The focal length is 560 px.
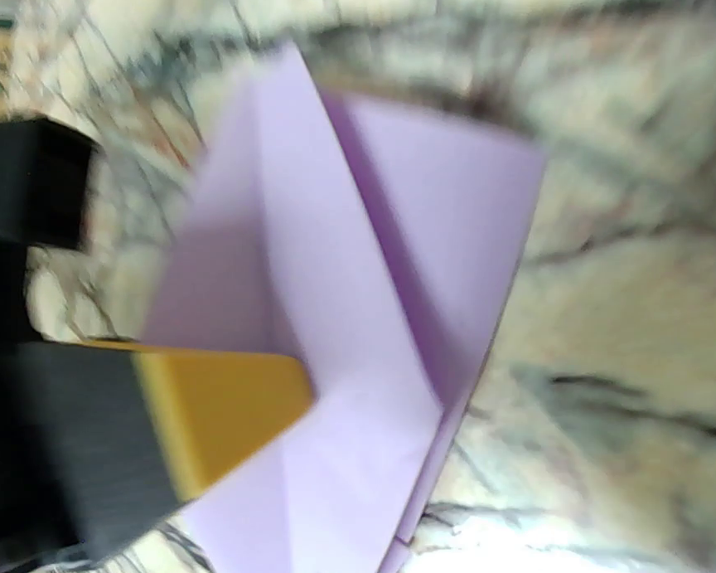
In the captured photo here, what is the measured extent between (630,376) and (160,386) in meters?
0.098

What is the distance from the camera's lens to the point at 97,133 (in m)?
0.287

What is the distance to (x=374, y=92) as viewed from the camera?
0.140 metres

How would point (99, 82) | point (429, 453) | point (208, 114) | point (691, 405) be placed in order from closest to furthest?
1. point (691, 405)
2. point (429, 453)
3. point (208, 114)
4. point (99, 82)

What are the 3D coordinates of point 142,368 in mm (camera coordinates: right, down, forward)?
(-47, 18, 116)

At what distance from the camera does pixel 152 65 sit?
0.231 meters

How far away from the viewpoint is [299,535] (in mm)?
171

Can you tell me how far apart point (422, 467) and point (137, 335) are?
175 millimetres

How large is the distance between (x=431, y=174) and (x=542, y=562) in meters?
0.095

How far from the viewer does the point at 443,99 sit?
125 mm

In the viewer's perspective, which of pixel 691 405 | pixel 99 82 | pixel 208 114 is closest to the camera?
pixel 691 405

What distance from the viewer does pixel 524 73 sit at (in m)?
0.110

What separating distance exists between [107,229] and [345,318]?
188 millimetres

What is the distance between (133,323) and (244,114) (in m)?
0.133

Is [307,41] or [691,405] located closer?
[691,405]

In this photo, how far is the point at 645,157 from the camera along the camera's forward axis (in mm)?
93

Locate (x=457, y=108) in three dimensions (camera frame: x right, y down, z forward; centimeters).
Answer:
(2.4, -4.1, 12.3)

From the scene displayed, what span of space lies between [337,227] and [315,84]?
4.4cm

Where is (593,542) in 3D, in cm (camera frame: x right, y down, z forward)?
(5.3, 5.5, 10.2)

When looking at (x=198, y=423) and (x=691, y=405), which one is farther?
(x=198, y=423)

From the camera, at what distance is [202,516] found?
0.220 metres

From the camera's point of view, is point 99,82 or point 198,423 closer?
point 198,423

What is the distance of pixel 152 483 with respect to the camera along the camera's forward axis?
4.50 inches
